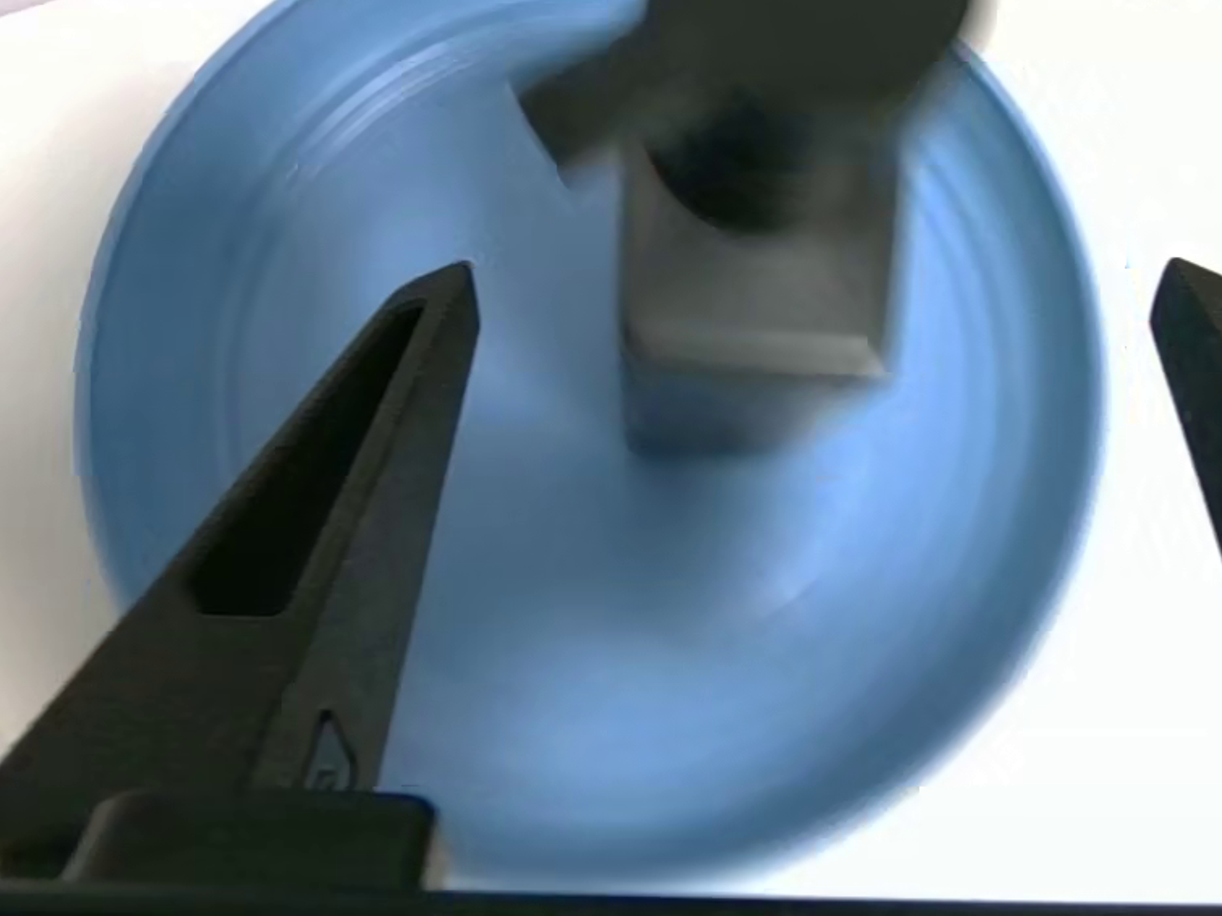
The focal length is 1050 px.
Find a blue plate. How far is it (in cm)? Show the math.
Location: (722, 635)
Edge pixels: (223, 50), (989, 703)
Size in pixels = √((989 − 223)² + (703 − 50)²) = 1007 px
Physical size ≈ 20.6 cm
Distance = focal length × physical size / size in pixels = 1050 × 20.6 / 1007 = 21.5 cm
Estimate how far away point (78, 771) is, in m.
0.062
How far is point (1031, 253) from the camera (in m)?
0.228
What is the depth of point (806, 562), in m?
0.228
